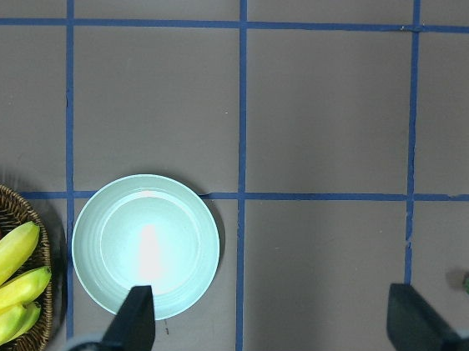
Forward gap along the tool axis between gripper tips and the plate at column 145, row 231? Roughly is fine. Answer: About 0.36 m
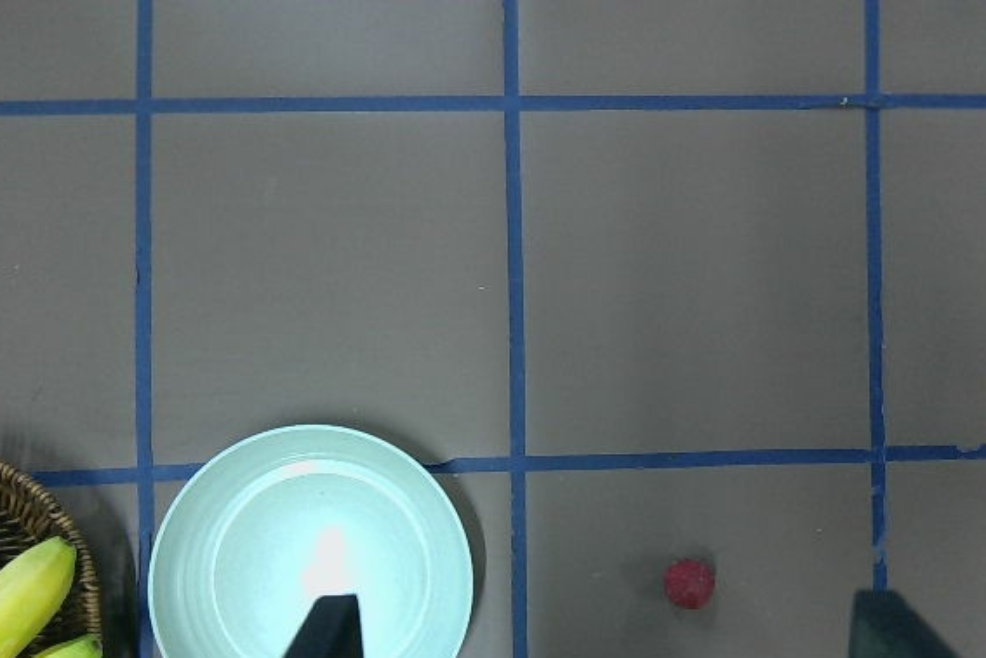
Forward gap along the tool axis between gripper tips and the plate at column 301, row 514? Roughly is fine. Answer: About 0.34 m
